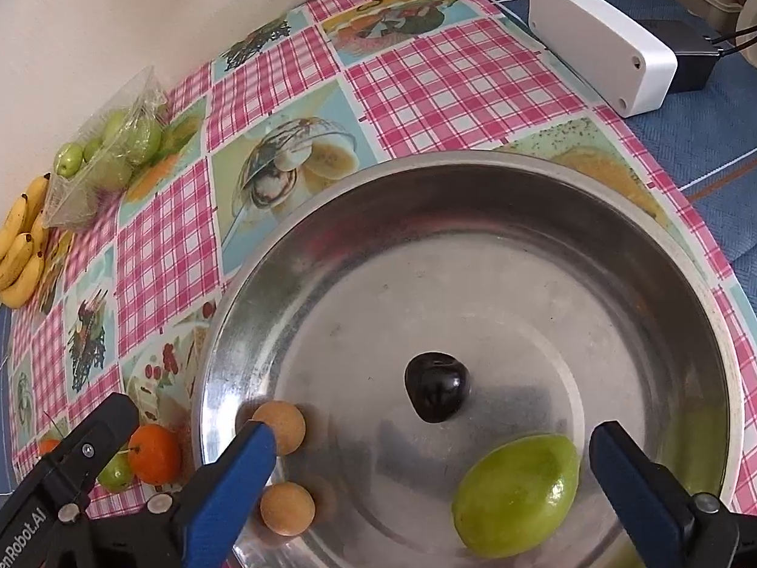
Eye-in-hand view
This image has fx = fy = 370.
The camera's distance to the dark plum @ 435,386 comes out to 13.7 centimetres.
For the dark plum @ 435,386, the width is 2.5 centimetres.
Of the two, the steel bowl @ 554,192 and the green fruit @ 514,496, the farther is the steel bowl.
